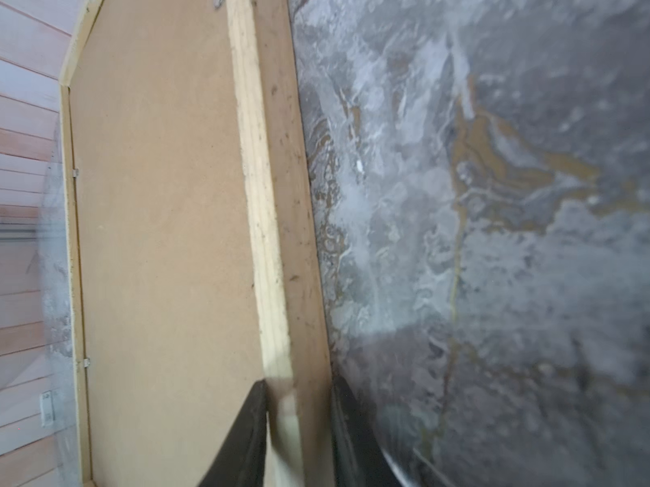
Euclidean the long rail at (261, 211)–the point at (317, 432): 67 mm
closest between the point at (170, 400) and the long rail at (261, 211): The long rail at (261, 211)
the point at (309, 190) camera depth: 102 mm
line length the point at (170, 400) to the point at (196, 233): 93 mm
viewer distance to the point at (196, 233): 129 mm
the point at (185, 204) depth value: 136 mm
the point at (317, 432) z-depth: 86 mm
